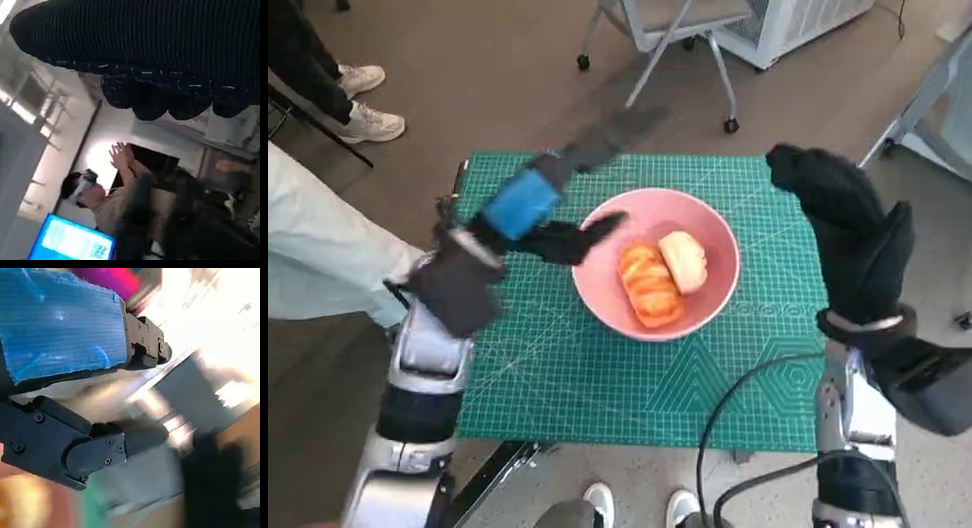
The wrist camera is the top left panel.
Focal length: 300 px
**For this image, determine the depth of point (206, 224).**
Roughly 1.458 m.

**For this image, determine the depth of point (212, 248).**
Roughly 1.431 m.

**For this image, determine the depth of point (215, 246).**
Roughly 1.432 m.

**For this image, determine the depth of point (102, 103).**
Roughly 4.800 m.

